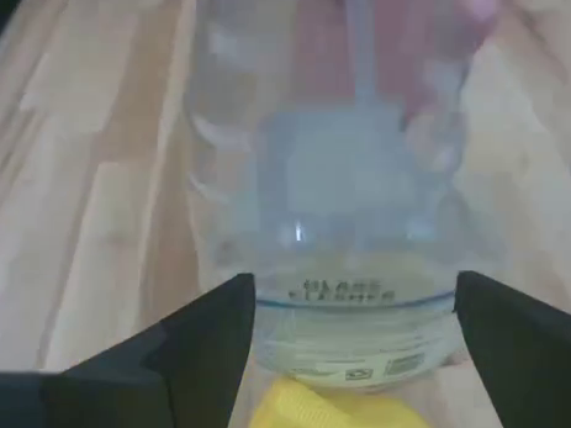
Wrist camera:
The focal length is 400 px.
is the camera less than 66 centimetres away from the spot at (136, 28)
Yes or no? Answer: yes
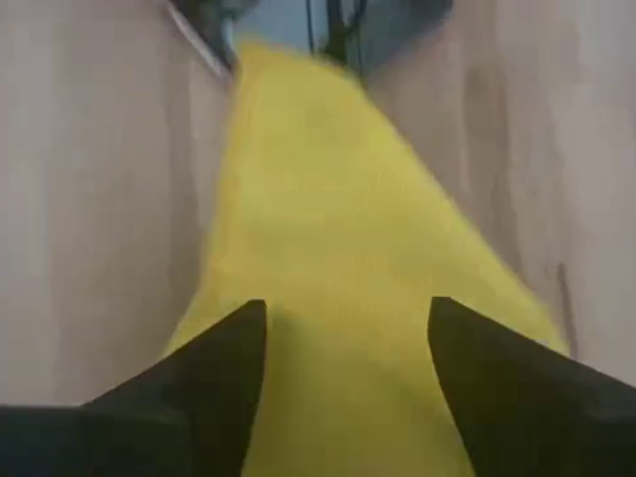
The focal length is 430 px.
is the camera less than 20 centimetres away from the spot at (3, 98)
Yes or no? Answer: yes
